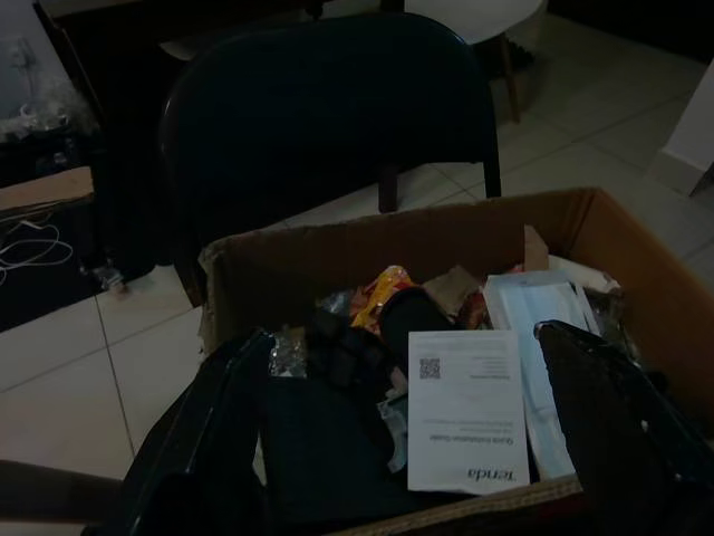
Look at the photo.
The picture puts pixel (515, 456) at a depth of 38.6 centimeters.
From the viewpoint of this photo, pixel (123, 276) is 122.3 centimeters away.
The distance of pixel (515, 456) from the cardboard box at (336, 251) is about 28.6 centimeters.
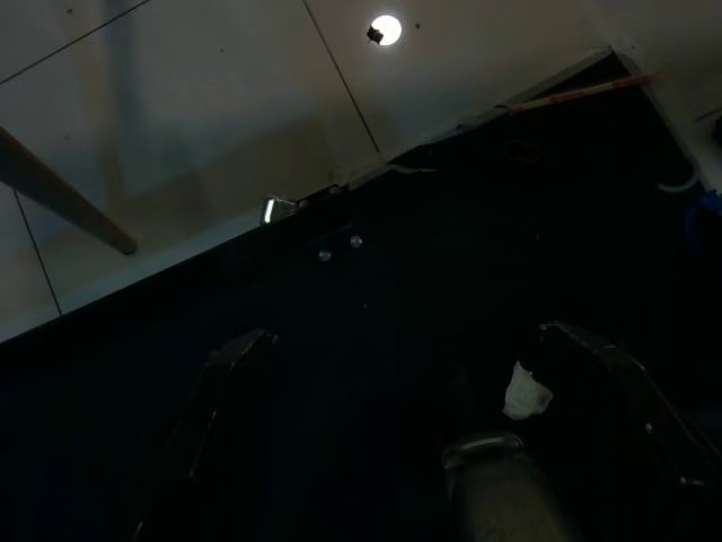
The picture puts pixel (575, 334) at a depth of 10.5 centimeters.
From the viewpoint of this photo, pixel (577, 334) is 10.5 centimeters away.
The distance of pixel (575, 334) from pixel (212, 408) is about 8.0 centimeters.
